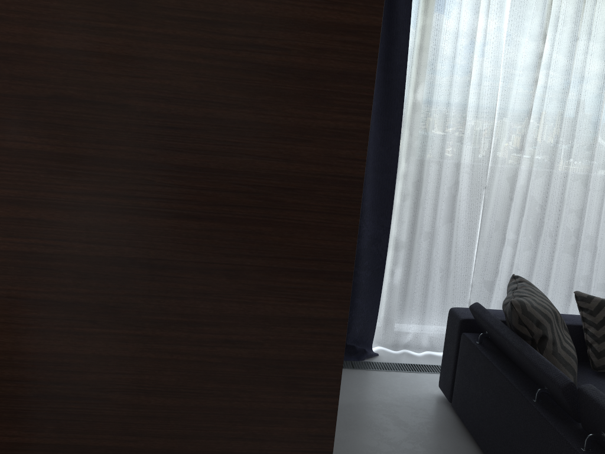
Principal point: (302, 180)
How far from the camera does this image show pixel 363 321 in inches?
129

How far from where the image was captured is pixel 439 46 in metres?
3.14

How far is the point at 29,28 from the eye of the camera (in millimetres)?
1351

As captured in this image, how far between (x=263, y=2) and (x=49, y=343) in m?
1.11

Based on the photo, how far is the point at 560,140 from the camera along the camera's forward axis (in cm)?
334

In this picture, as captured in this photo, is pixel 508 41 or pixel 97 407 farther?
pixel 508 41

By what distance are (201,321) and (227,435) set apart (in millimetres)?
359

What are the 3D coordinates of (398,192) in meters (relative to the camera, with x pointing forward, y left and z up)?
(3.26, -0.60, -0.08)

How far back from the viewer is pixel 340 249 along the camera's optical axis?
59.1 inches

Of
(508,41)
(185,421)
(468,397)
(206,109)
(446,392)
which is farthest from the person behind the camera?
(508,41)

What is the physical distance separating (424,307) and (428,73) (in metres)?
1.48

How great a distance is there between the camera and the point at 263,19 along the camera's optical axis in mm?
1403

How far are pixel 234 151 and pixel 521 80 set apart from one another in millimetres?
2467

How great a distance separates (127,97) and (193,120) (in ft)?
0.60

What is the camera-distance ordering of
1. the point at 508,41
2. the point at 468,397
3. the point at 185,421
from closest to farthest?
the point at 185,421 → the point at 468,397 → the point at 508,41

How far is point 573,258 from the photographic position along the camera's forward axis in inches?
133

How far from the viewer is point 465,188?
331cm

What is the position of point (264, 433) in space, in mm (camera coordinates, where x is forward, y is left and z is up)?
(1550, 111, -750)

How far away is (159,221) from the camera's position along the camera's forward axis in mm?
1444

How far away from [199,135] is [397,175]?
6.57 ft

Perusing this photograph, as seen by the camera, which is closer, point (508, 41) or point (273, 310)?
point (273, 310)

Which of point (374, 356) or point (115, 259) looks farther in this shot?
point (374, 356)

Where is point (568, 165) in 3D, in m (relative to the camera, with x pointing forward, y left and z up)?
(3.33, -1.70, 0.09)
